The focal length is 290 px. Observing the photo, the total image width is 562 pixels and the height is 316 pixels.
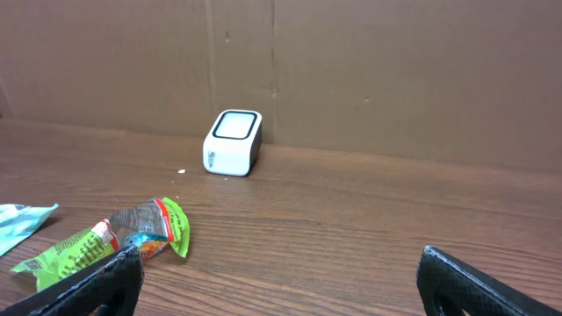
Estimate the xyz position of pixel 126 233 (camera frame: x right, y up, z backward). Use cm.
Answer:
(-16.9, -8.5, -31.3)

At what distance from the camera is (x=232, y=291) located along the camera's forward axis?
0.30 meters

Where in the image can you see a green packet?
(104, 244)

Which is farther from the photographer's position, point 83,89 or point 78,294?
point 83,89

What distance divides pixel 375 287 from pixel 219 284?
0.553ft

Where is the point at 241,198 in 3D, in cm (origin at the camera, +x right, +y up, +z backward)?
(-6.0, -6.7, -45.8)

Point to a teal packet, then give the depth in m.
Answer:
(21,219), 0.367 m

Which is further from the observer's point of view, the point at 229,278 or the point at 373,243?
the point at 373,243

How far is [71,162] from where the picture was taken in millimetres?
568

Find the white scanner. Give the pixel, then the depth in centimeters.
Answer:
(234, 143), 51.0 centimeters

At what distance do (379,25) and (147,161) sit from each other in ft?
1.71

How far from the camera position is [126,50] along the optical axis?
0.66 metres

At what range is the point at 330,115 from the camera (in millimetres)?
611

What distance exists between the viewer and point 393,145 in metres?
0.61

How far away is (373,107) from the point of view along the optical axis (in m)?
0.58

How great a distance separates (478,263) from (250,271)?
27.1cm

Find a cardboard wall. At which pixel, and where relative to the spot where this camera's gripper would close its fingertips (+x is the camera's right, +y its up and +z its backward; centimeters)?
(352, 71), offset (14.8, 20.5, -47.1)

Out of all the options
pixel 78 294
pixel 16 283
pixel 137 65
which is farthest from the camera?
pixel 137 65

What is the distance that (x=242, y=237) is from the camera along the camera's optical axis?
1.233ft

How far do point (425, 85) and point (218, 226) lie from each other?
461 millimetres

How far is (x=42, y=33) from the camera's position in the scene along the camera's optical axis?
691 mm
